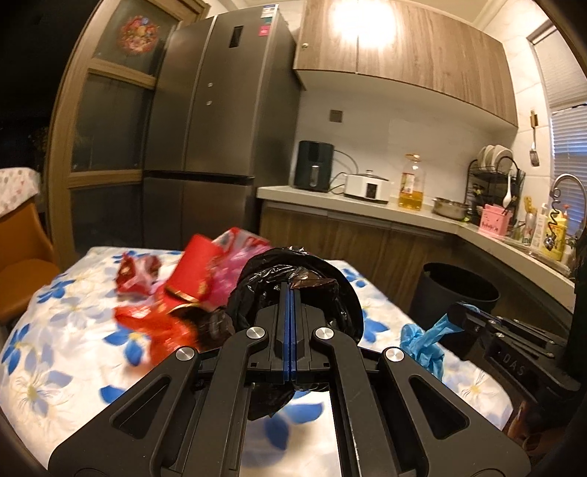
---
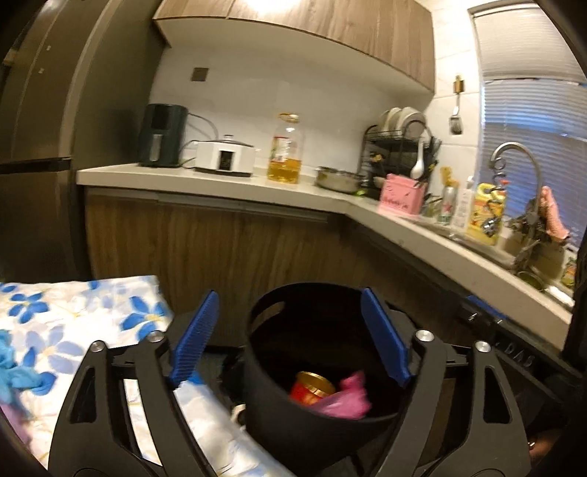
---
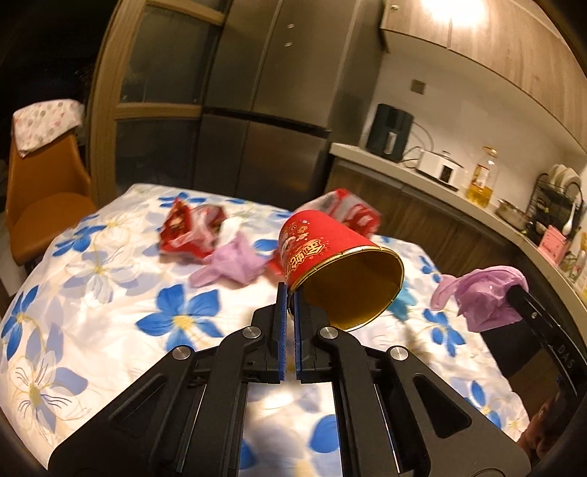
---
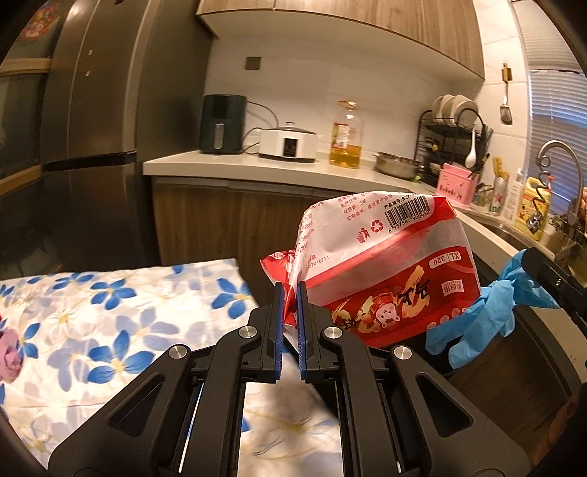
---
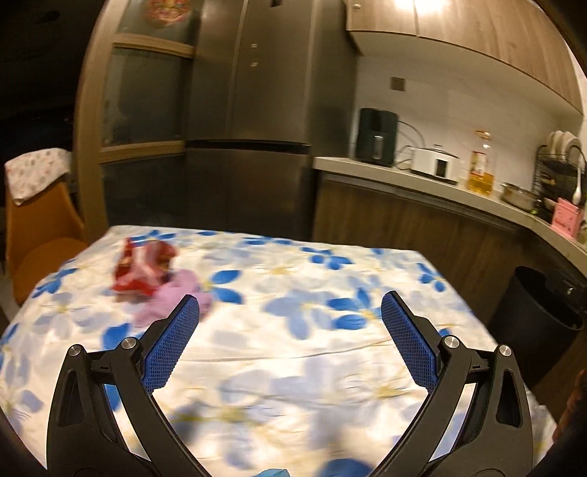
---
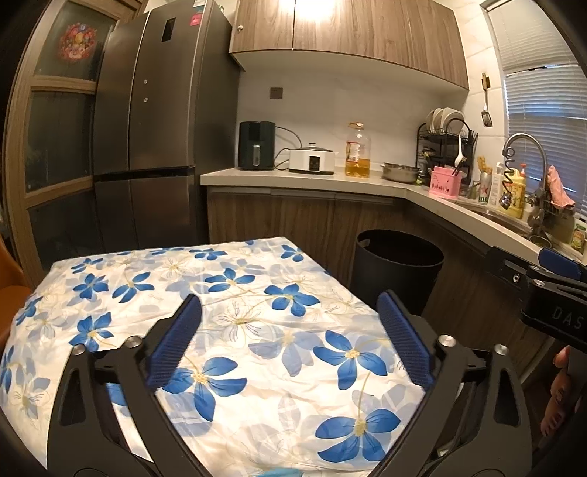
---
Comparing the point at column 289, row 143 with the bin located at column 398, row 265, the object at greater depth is the point at column 289, row 143.
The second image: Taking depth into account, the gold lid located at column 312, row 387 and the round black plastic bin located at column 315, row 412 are 0.231 meters apart.
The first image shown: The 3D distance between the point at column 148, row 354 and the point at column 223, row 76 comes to 1.103 meters.
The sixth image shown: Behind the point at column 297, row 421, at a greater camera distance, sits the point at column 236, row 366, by 0.060 meters.
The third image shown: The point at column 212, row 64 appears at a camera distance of 0.872 meters.
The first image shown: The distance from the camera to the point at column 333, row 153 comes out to 1.333 meters.
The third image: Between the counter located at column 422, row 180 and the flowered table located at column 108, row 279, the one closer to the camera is the flowered table.
